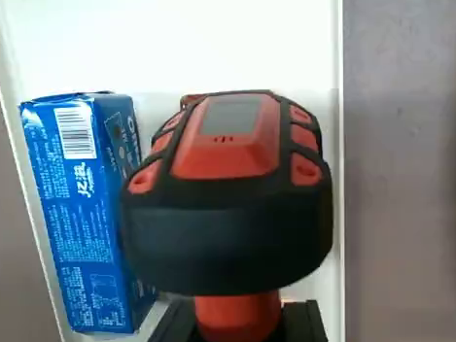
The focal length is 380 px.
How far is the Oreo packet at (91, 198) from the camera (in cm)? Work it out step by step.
Physical size ≈ 17.5 cm
Edge pixels: (73, 93), (115, 332)
Size in pixels = √((115 − 73)² + (332 − 93)²) = 243 px
Depth = focal length × physical size ÷ size in pixels = 380 × 17.5 ÷ 243 = 27.4 cm
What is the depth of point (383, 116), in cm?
27.0
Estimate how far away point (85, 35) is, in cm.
28.1
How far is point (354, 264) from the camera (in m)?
0.307
